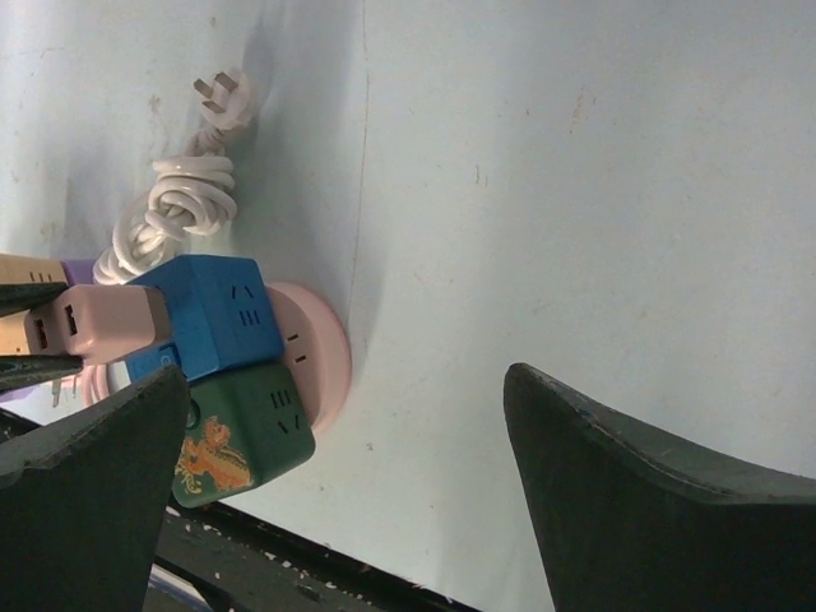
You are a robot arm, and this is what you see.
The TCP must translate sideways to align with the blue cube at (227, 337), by 5.7 centimeters left.
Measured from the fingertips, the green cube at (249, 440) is 12.2 centimeters away.
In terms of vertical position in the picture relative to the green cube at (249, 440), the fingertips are further up.
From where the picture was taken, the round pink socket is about 30.5 centimeters away.
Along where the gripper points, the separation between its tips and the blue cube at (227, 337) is 7.6 centimeters.
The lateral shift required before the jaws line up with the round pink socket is 1.6 centimeters left.
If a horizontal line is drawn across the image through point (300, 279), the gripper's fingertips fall below it.
